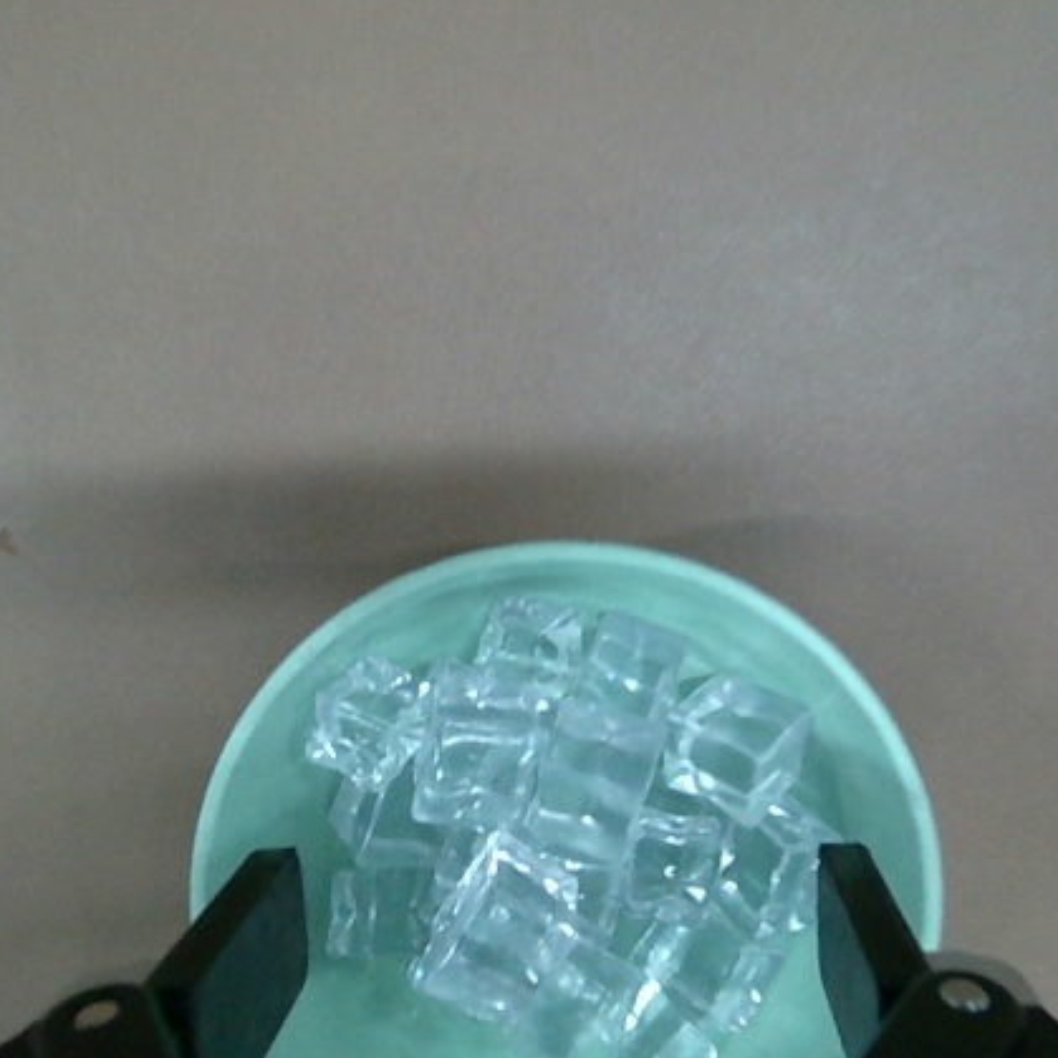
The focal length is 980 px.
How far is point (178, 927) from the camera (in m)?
0.228
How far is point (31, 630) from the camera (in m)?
0.221
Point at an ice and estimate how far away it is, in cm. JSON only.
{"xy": [738, 736], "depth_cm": 19.8}
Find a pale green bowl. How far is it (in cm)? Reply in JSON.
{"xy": [369, 1046], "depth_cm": 19.8}
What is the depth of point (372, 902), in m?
0.201
